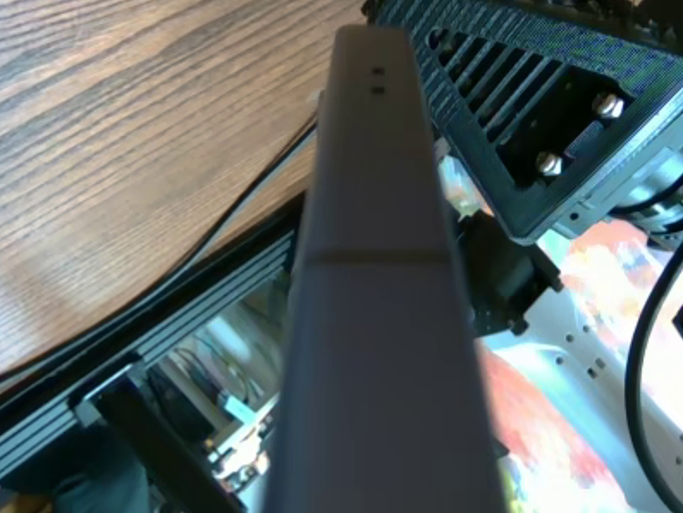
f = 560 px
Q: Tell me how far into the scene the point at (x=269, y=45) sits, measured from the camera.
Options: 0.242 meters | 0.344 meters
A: 0.242 meters
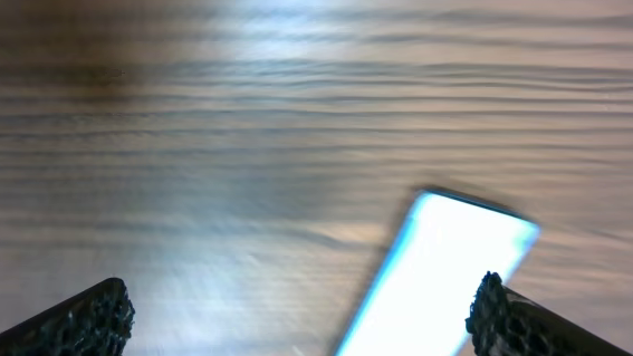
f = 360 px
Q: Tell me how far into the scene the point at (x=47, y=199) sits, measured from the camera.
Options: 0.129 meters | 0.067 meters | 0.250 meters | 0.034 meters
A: 0.129 meters
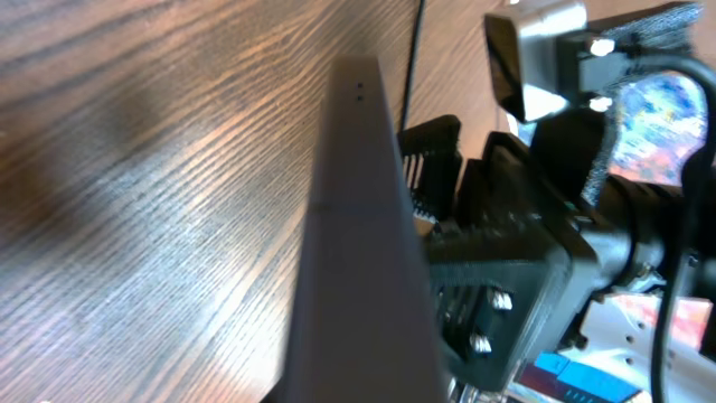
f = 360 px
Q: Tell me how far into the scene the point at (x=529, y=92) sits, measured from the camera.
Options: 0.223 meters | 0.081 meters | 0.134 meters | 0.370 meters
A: 0.134 meters
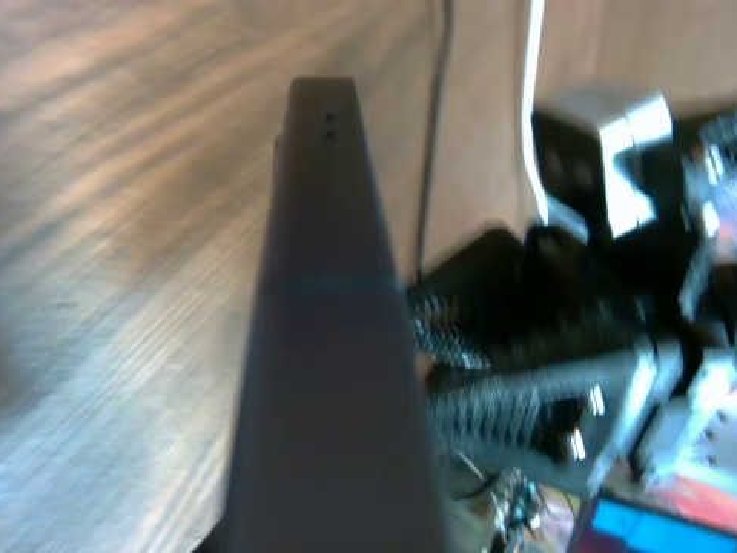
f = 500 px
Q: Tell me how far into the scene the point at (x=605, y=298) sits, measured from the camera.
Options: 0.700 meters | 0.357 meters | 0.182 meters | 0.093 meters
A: 0.182 meters
